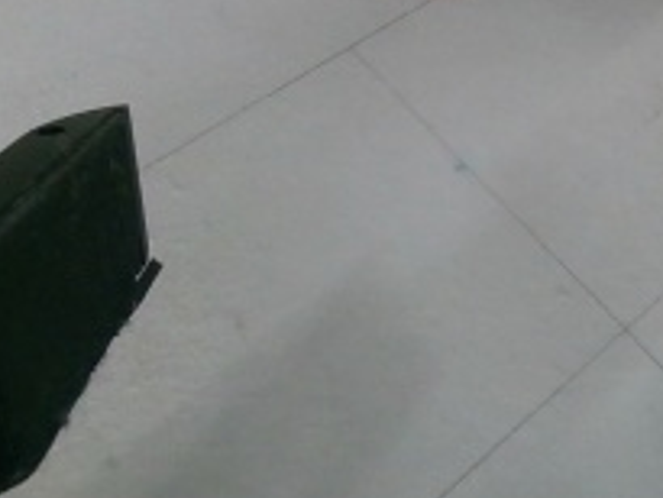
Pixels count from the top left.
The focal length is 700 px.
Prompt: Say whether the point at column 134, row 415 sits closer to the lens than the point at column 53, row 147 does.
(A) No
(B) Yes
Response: A

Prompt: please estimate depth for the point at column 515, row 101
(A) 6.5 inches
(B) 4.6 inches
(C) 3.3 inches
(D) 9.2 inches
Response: A

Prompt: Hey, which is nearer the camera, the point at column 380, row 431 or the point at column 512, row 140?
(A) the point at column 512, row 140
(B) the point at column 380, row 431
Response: B

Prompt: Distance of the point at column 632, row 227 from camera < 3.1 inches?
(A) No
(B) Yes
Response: A

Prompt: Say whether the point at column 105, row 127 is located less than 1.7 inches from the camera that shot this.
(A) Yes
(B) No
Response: B

